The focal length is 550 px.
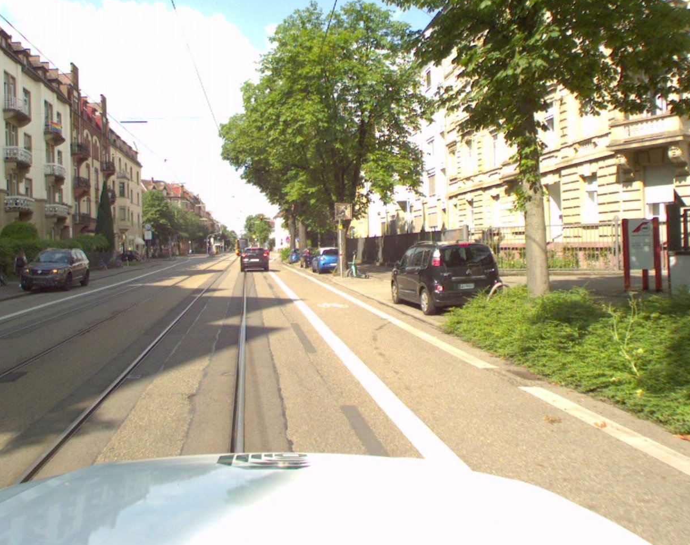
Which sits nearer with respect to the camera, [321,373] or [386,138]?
[321,373]

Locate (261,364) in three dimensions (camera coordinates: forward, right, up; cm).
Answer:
(722, -114, -120)

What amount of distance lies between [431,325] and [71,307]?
975 cm

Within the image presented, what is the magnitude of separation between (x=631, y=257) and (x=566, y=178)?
1298cm

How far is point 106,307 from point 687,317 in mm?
12460

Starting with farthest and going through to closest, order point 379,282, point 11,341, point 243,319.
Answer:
1. point 379,282
2. point 243,319
3. point 11,341

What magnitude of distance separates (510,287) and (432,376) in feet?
15.6

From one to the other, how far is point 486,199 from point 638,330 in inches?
1152

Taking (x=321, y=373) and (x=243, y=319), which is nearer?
(x=321, y=373)

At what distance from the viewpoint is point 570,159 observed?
86.7 ft

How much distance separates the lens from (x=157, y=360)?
7.28 metres

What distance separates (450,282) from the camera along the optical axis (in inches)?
494

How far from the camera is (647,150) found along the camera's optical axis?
22569 millimetres

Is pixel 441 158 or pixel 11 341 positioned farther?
pixel 441 158

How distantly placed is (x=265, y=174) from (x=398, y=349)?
39.1 meters

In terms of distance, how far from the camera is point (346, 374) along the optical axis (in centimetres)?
687

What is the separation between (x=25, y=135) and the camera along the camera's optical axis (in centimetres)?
3963

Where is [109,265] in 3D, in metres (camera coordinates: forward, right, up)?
(42.82, -19.52, 0.53)

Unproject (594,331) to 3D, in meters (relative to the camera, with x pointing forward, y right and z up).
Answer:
(7.32, 2.93, -0.69)

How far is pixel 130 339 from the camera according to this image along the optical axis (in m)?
9.12

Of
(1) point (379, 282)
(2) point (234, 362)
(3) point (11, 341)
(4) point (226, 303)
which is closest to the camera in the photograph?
(2) point (234, 362)

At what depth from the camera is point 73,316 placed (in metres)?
12.3

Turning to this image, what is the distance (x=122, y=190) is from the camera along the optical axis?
69.4m
